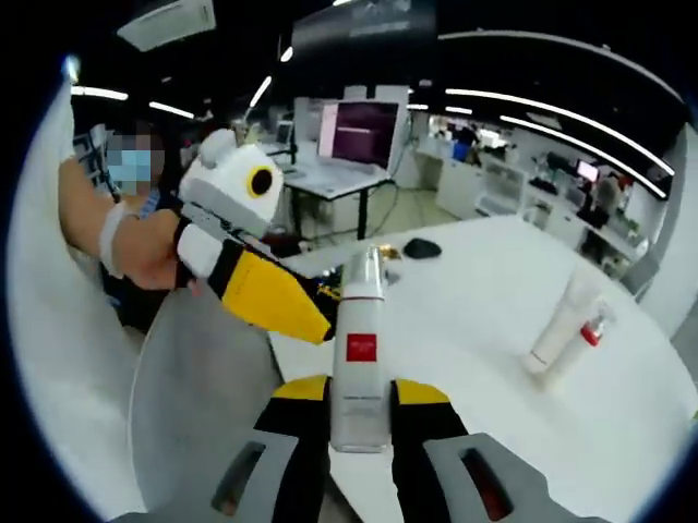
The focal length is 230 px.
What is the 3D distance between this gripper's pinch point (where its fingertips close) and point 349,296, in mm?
46

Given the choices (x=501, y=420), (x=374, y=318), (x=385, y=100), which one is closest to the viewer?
(x=374, y=318)

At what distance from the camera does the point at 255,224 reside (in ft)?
0.583

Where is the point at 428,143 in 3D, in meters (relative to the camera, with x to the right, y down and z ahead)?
(0.929, -1.873, 2.875)

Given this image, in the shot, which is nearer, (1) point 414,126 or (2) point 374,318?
(2) point 374,318

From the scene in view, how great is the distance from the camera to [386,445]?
0.081 m

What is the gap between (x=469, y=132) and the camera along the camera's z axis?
3.406m

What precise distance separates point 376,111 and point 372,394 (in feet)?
2.426

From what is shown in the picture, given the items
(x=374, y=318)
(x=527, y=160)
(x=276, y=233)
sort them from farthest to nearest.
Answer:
(x=527, y=160) > (x=276, y=233) > (x=374, y=318)

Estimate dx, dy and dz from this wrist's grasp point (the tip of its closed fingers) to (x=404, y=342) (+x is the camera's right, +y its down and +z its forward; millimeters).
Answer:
(52, 55, 222)

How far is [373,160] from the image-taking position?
2.194 ft

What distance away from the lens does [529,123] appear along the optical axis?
2.968 meters

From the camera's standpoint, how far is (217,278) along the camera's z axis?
0.321 feet

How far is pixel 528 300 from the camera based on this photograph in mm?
449

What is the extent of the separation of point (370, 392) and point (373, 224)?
7.867 feet

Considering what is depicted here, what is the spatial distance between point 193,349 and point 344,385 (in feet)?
1.128

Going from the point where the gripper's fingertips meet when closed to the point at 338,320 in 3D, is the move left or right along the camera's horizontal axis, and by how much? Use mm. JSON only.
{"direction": "left", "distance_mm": 25}

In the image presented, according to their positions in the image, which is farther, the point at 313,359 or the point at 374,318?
the point at 313,359

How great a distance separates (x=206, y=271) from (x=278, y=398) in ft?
0.240

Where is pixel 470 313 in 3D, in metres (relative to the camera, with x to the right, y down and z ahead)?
(0.207, 0.079, 0.411)

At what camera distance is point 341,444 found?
0.264 feet

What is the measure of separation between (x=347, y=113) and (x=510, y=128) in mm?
4717

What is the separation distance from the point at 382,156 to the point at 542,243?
739 millimetres

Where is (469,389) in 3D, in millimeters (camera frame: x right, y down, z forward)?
(153, 169, 279)

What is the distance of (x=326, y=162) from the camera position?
776 mm

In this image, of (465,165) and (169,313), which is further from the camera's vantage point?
(465,165)

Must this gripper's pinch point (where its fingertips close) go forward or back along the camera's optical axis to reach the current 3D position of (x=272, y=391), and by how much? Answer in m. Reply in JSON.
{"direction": "forward", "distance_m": 0.138}
